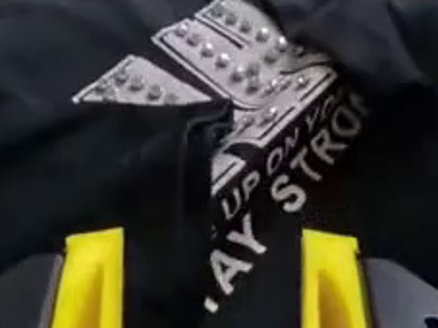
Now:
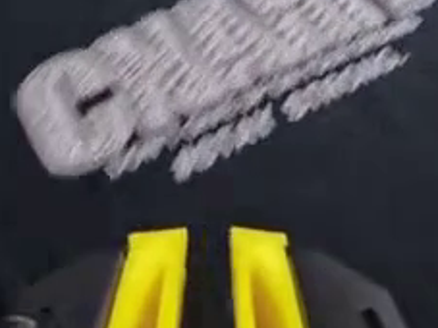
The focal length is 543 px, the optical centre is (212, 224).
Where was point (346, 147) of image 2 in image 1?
[408, 251]
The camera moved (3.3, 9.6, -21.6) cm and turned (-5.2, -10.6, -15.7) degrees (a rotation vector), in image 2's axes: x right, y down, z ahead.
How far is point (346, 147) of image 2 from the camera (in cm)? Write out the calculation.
Match in image 1: (408, 251)
Lens distortion: too large to triangulate
Depth ~ 48.5 cm
